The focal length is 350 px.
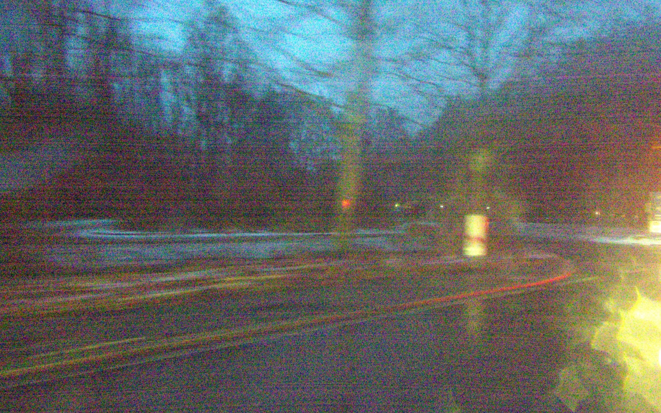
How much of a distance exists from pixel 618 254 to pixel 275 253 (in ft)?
38.2

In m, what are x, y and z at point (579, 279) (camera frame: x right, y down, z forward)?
(5.62, 1.58, 7.81)

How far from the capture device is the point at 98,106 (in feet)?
21.5

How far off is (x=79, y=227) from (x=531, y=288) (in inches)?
349

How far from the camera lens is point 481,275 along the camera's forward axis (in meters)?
7.64

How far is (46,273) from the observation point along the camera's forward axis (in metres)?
5.91

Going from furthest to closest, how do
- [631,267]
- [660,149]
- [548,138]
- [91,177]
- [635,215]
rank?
[635,215]
[660,149]
[548,138]
[631,267]
[91,177]

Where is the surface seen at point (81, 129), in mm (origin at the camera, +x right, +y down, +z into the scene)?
(-4705, -1405, 6742)

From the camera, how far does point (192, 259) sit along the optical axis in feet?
25.0

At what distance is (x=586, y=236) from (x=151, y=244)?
22.4 m

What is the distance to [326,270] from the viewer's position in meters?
6.95

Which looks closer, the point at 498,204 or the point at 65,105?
the point at 65,105

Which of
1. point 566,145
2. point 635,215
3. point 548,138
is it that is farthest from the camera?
point 635,215

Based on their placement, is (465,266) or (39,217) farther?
(465,266)

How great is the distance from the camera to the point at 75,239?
21.8 ft

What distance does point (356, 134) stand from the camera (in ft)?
28.0

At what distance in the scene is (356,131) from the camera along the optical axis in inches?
337

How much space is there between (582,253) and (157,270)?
45.0 ft

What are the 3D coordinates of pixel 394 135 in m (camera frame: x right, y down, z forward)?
(1.77, -1.88, 9.69)

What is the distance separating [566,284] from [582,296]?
1.00 meters

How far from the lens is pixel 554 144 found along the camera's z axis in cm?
1575

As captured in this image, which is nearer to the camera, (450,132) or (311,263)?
(311,263)

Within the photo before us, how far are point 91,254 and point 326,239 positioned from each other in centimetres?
511
